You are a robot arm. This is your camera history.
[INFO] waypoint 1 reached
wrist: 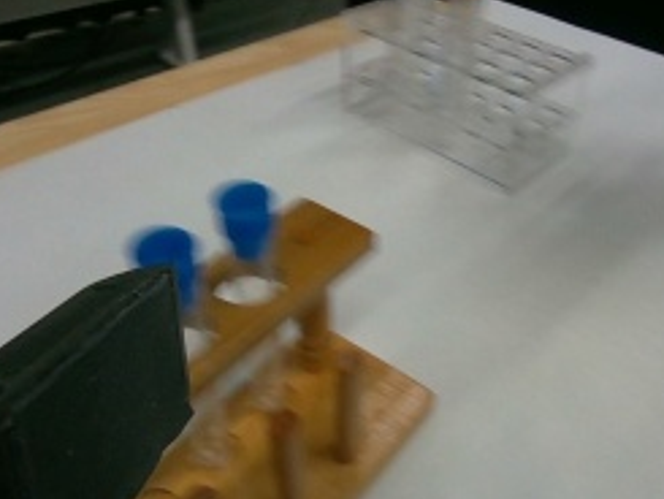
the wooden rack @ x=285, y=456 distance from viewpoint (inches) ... 7.0
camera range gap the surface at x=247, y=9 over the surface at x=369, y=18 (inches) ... 76.6
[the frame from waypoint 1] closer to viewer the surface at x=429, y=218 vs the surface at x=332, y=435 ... surface at x=332, y=435
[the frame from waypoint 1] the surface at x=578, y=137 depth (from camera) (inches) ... 16.9
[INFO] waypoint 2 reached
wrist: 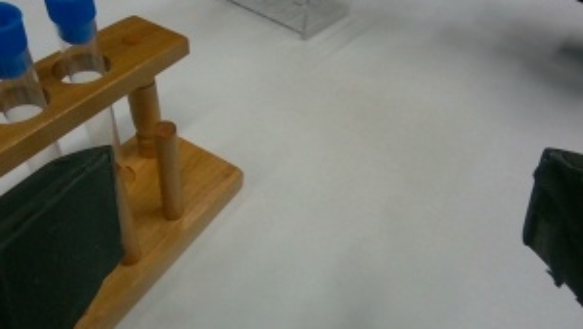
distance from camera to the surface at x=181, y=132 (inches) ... 10.6
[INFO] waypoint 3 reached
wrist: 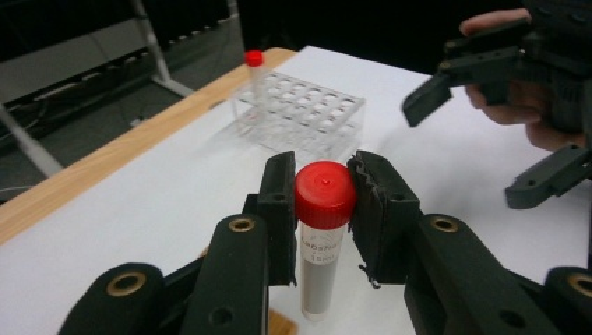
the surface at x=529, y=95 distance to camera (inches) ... 9.1
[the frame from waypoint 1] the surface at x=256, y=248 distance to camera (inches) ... 6.9
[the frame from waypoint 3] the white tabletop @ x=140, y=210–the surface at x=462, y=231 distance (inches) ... 14.2
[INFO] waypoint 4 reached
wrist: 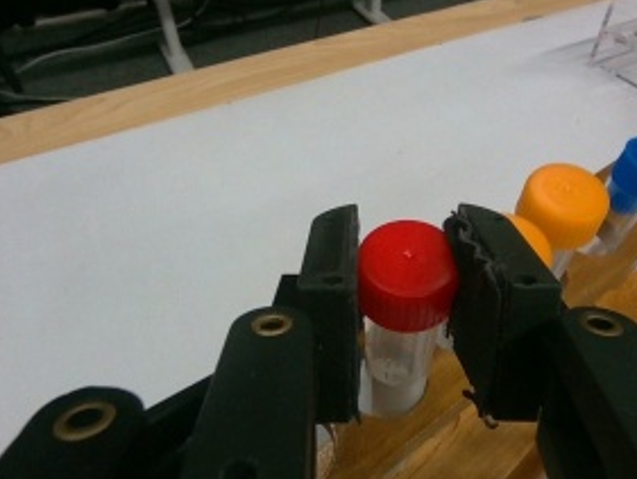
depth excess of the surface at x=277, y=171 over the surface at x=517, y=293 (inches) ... 9.9
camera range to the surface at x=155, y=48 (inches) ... 68.5
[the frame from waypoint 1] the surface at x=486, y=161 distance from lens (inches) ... 15.8
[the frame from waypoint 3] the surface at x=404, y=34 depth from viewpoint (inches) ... 35.7
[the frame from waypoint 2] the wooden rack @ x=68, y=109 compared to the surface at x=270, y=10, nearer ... wooden rack @ x=68, y=109
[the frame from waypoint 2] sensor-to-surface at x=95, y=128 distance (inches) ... 7.0
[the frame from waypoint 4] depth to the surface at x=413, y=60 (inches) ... 16.3
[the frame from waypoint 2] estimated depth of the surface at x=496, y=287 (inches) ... 8.5
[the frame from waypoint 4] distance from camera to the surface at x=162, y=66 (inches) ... 65.3
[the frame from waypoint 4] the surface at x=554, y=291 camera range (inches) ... 2.7
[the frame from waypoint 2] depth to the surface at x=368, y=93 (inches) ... 12.7
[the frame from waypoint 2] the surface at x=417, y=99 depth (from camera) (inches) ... 12.7
